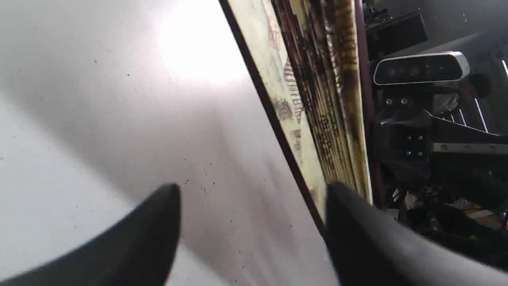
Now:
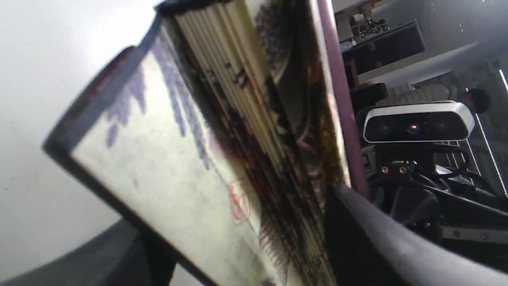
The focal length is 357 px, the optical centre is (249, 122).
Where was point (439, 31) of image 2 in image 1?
[442, 20]
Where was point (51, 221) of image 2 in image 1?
[63, 173]
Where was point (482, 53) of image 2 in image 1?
[485, 43]
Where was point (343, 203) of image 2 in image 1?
on the gripper
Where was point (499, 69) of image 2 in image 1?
[502, 59]
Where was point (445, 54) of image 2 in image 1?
[448, 44]
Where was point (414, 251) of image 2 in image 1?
on the gripper
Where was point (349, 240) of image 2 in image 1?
on the gripper
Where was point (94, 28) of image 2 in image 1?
out of view
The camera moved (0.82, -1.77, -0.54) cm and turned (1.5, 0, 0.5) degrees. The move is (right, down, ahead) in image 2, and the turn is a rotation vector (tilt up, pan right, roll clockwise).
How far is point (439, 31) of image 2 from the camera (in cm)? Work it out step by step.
Same point in image 1: (442, 20)
Lens distortion: small
Corrected for the turn = (442, 20) rotated by (-1.5, 0, -0.5) degrees = (440, 28)
Disparity in y = 28 - 31 = -3 px, too small to triangulate
Depth: about 484.7 cm
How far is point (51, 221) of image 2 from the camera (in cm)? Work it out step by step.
Same point in image 1: (63, 173)
Lens distortion: small
Corrected for the turn = (63, 173) rotated by (-1.5, 0, -0.5) degrees = (63, 184)
Disparity in y = 184 - 221 = -37 px
Pixels from centre = 184 - 122 = 62 px
Depth = (focal length * move down - pixels from centre * move ahead) / disparity = (357 * (-1.77) - 62 * (-0.54)) / (-37) = (-631.89 - (-33.48)) / (-37) = -598.41 / (-37) = 16.2 cm
